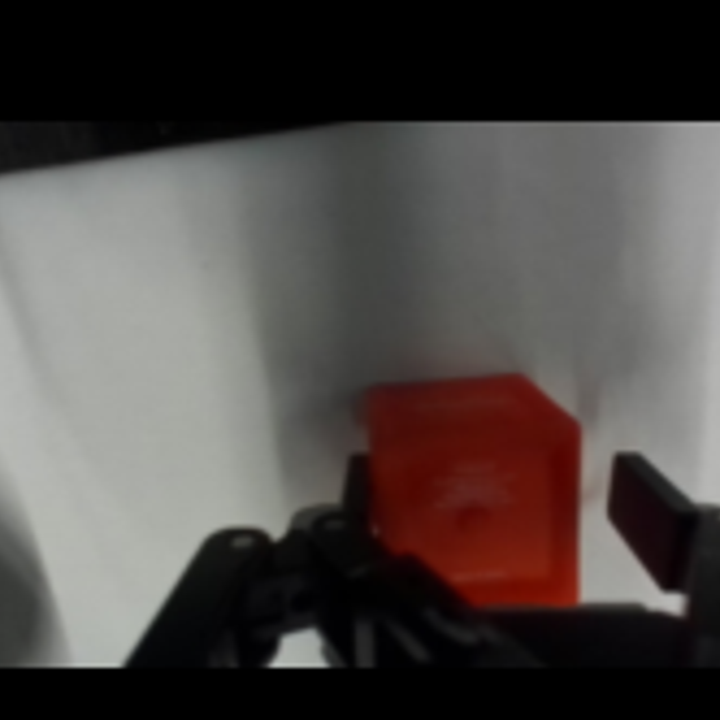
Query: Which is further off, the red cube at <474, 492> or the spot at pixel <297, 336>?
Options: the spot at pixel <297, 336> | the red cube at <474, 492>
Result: the spot at pixel <297, 336>
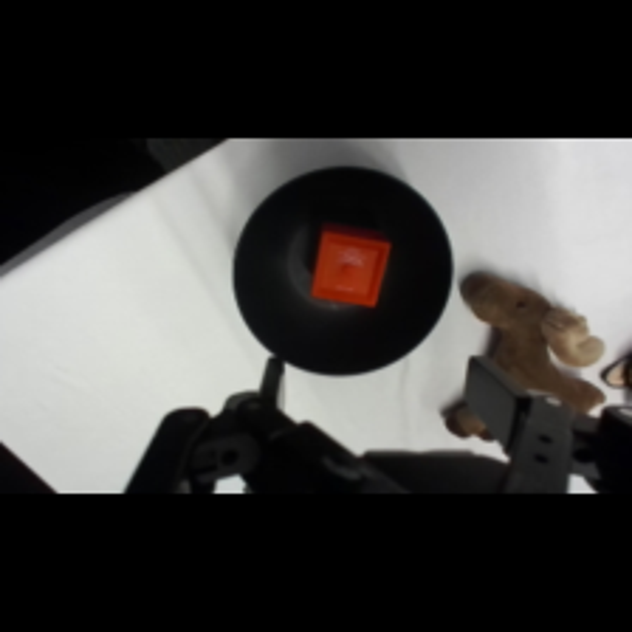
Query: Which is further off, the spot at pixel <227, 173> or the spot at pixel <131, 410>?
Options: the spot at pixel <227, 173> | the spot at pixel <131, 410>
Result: the spot at pixel <131, 410>
